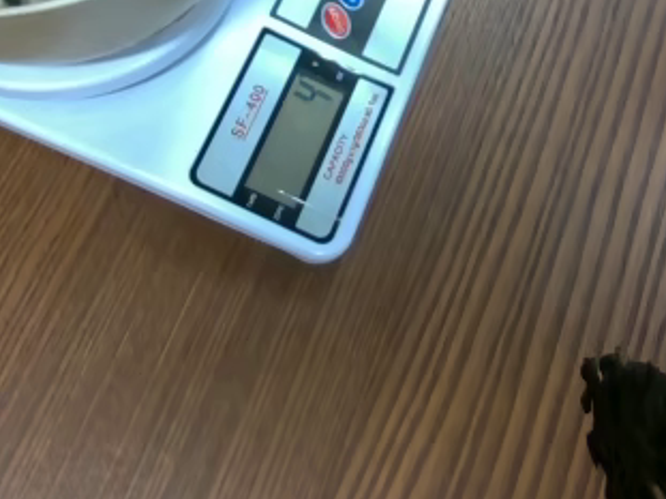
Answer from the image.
viewer distance to the display:
25 centimetres
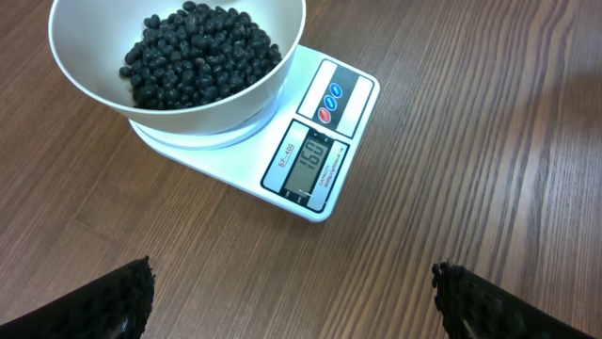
viewer distance to the scale:
26 centimetres
